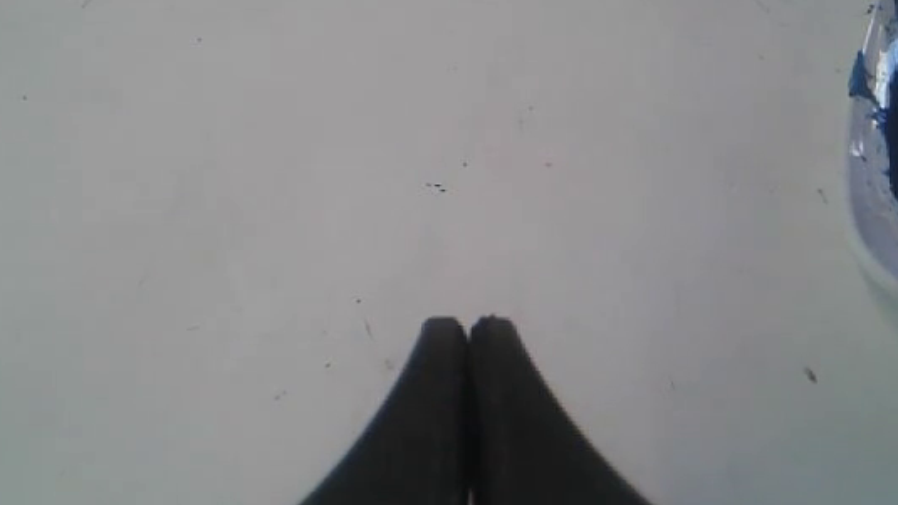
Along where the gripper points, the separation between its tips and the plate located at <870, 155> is 18.4cm.
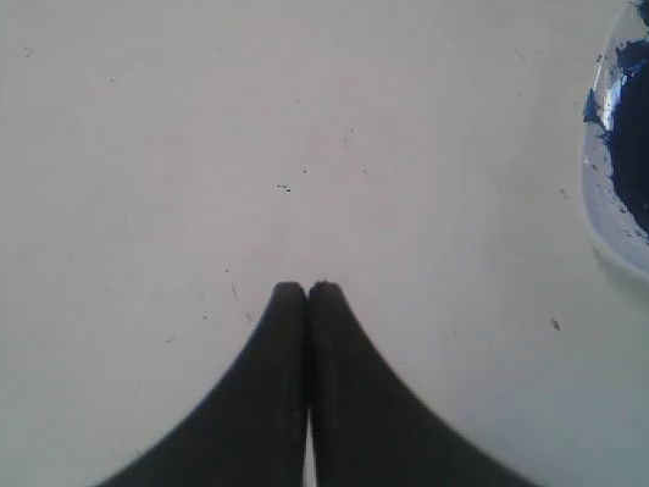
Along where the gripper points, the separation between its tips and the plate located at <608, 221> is 15.2cm.
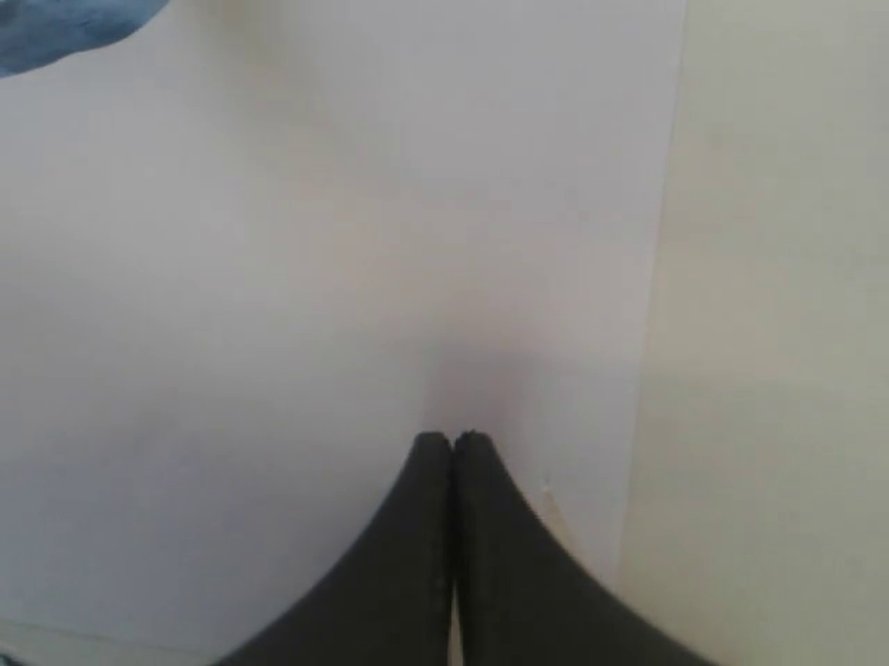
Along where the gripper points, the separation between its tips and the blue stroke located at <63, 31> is 6.5cm.
